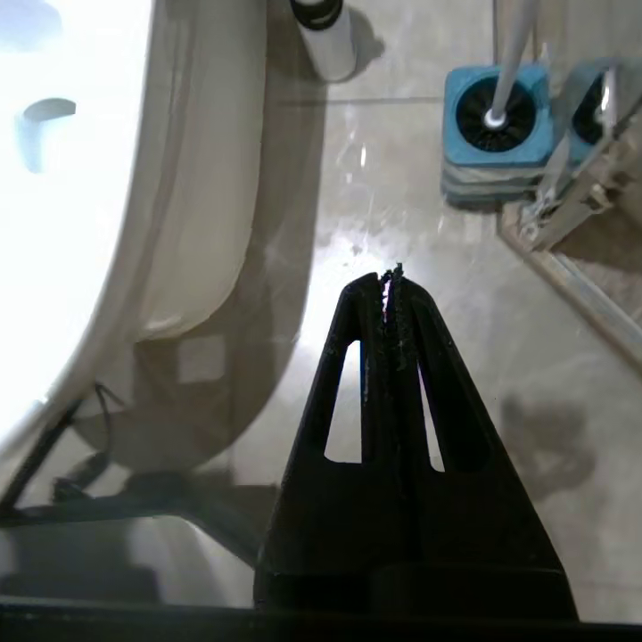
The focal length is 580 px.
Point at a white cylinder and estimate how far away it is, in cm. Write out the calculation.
Location: (329, 40)
Edges: (305, 44), (353, 28)
Size in pixels = √((353 - 305)² + (44 - 28)²) = 51 px
True size ≈ 6.1 cm
Depth = focal length · true size / size in pixels = 580 · 6.1 / 51 = 69.4 cm
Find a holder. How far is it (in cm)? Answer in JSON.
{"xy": [498, 146], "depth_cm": 57.1}
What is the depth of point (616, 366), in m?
0.686
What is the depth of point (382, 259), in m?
0.741
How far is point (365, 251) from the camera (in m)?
0.748
